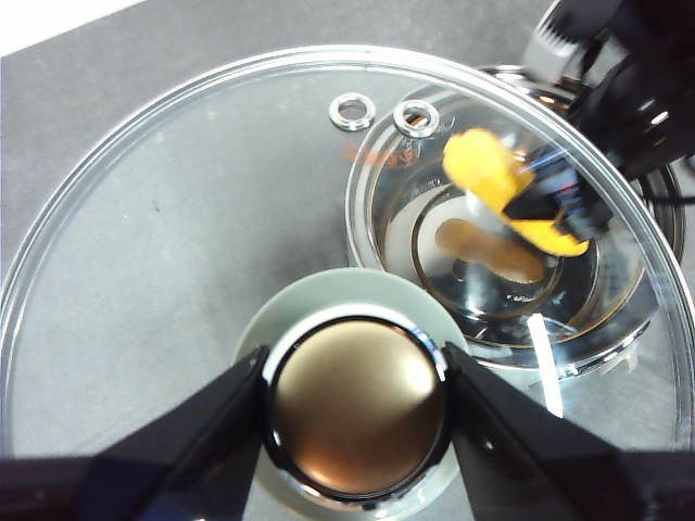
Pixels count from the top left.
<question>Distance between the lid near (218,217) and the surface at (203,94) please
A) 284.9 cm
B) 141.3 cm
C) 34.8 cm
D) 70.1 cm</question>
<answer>C</answer>
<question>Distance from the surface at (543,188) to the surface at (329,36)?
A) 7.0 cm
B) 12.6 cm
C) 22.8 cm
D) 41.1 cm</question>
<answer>D</answer>
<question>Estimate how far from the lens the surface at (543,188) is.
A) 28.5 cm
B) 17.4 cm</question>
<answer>A</answer>
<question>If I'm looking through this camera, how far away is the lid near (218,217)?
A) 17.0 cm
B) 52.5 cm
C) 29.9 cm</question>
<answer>B</answer>
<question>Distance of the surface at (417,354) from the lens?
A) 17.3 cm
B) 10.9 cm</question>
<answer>B</answer>
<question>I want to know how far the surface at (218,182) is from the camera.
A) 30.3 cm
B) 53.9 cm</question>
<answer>B</answer>
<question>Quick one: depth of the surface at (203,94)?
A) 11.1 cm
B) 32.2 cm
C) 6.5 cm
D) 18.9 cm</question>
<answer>D</answer>
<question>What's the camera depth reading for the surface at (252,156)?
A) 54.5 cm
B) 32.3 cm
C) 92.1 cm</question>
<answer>A</answer>
